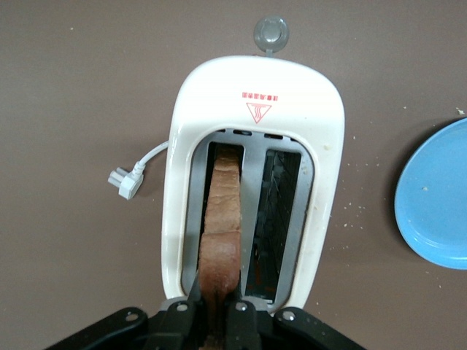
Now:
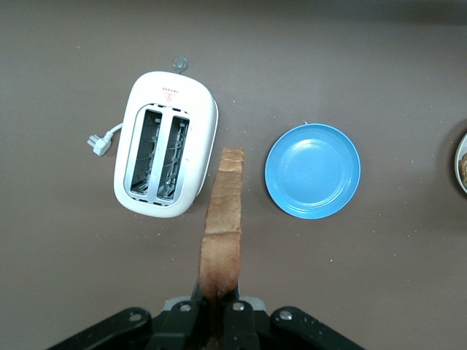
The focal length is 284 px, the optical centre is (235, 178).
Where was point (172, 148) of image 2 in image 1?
[265, 208]
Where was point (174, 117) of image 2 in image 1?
[269, 152]
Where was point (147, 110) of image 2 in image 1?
[212, 143]
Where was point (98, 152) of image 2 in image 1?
[127, 195]
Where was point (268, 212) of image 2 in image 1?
[393, 257]
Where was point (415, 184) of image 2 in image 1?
out of view
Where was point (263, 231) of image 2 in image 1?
[383, 285]
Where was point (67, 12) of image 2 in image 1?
out of view
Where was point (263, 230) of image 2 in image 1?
[384, 282]
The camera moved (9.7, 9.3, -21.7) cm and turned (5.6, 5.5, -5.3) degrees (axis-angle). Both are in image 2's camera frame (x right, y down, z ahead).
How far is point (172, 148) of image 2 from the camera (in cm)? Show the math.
Same point in image 1: (265, 208)
Lens distortion: small
Without the rotation = (265, 208) rotated by (-5.6, -5.5, 5.3) degrees = (234, 238)
Disparity in y = 238 - 148 = 90 px
Pixels from centre = 238 - 178 = 60 px
Depth = (focal length × move down - pixels from centre × move ahead) / disparity = (284 × 9.3 - 60 × (-21.7)) / 90 = (2641.2 - (-1302)) / 90 = 3943.2 / 90 = 43.8 cm
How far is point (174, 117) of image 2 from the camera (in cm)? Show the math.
Same point in image 1: (269, 152)
Lens distortion: small
Without the rotation = (269, 152) rotated by (-5.6, -5.5, 5.3) degrees = (242, 182)
Disparity in x = 242 - 174 = 68 px
Pixels from centre = 242 - 235 = 7 px
Depth = (focal length × move right - pixels from centre × move ahead) / disparity = (284 × 9.7 - 7 × (-21.7)) / 68 = (2754.8 - (-151.9)) / 68 = 2906.7 / 68 = 42.7 cm
